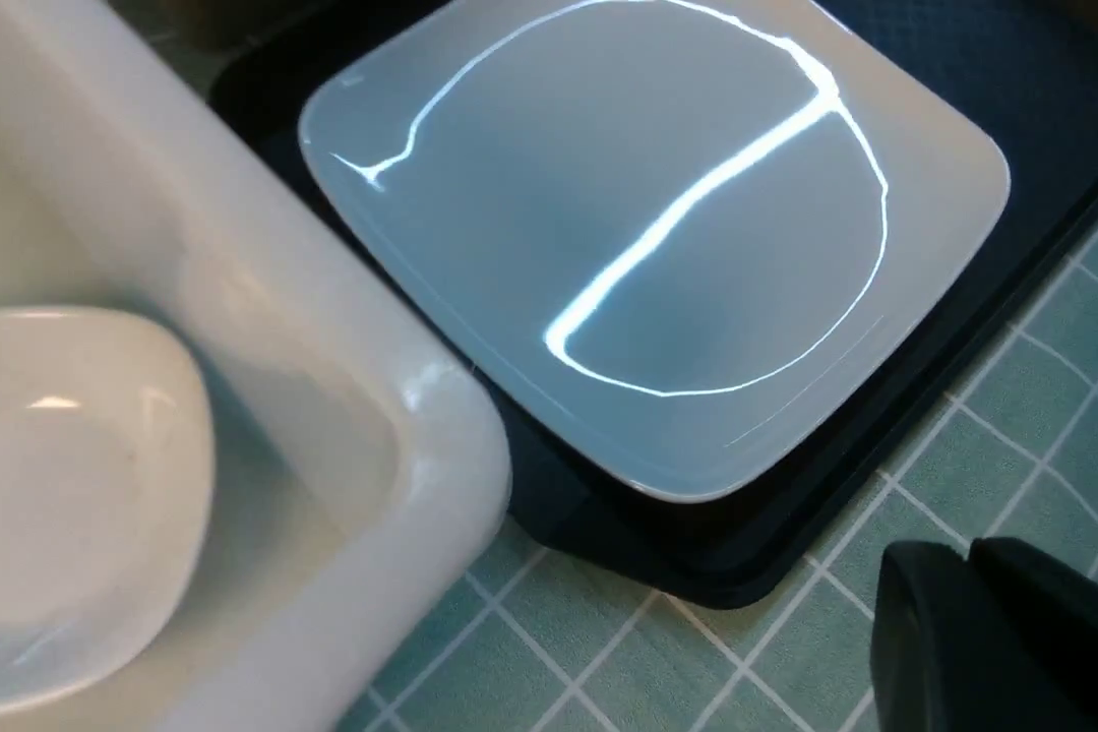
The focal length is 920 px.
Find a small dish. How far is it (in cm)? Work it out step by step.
Position in the image: (78, 418)
Opposite edges: (79, 308), (79, 688)
Apparent size = 688 - 308 = 380 px
Actual size: about 12.3 cm
Depth = focal length * actual size / apparent size = 920 * 12.3 / 380 = 29.8 cm
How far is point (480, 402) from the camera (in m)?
0.20
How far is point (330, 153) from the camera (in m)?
0.37
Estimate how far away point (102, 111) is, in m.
0.22
